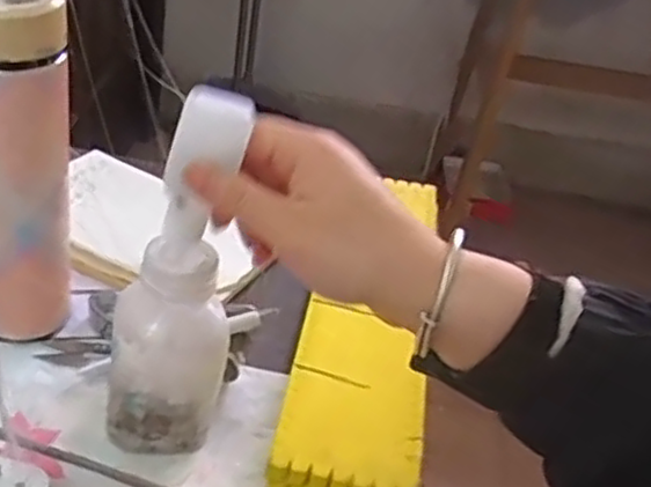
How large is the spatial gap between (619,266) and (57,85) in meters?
2.106

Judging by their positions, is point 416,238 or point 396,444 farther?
point 396,444

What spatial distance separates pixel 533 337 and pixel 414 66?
187.1 centimetres

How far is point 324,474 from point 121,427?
117mm

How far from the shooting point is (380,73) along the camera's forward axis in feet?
7.099

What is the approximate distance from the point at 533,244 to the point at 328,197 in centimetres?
200.9

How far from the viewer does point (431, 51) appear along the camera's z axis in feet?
7.020

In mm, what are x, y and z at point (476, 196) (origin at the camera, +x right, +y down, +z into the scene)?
(392, -125, 2243)

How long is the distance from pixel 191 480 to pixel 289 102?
1654mm

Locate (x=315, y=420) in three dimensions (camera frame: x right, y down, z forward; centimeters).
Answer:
(-0.7, 10.1, 45.5)

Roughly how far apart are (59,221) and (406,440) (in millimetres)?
239

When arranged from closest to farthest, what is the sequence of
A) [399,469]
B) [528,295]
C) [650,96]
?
[528,295]
[399,469]
[650,96]

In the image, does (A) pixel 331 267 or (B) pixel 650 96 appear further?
(B) pixel 650 96

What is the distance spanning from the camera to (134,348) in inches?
15.92

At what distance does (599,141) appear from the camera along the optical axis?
214.5cm

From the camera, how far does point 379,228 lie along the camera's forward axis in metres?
0.364

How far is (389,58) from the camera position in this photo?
213.5 cm

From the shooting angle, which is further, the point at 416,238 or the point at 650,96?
the point at 650,96

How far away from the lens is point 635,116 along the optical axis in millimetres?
1964

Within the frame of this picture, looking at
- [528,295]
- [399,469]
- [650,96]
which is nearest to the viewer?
[528,295]

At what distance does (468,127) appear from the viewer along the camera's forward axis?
2150mm

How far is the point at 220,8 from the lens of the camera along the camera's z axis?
185.3 centimetres

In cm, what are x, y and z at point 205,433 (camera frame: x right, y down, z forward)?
(-7.0, 11.1, 45.4)
